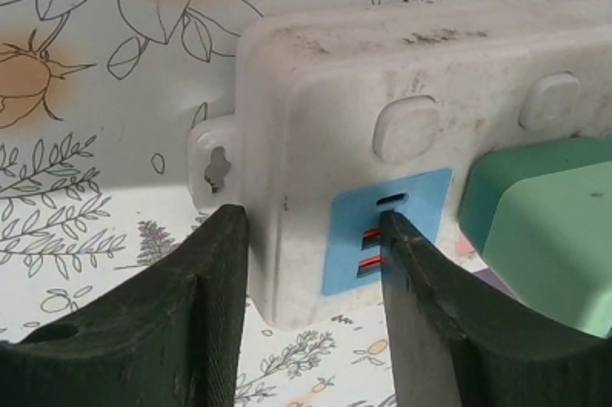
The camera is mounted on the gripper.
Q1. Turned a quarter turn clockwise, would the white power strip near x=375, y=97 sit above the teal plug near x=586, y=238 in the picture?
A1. yes

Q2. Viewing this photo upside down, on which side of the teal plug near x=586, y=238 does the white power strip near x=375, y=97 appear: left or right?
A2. right

